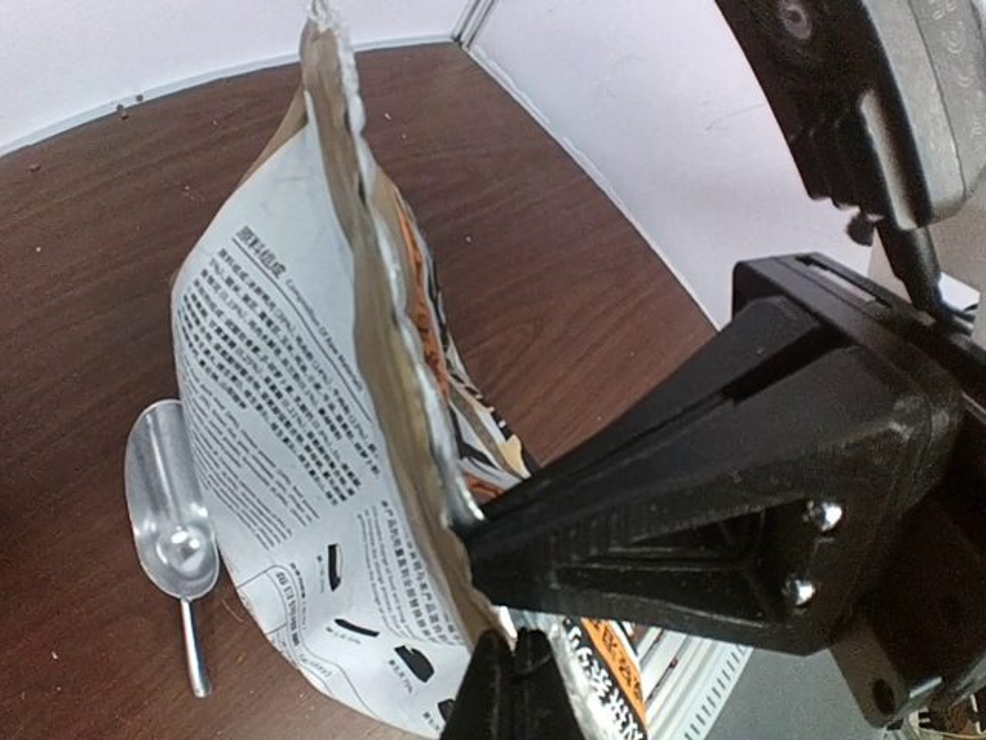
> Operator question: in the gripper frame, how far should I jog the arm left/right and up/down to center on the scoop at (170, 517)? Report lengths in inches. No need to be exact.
left 8 in, then down 4 in
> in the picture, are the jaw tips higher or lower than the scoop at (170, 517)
lower
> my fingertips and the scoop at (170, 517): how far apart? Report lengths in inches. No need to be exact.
about 10 in
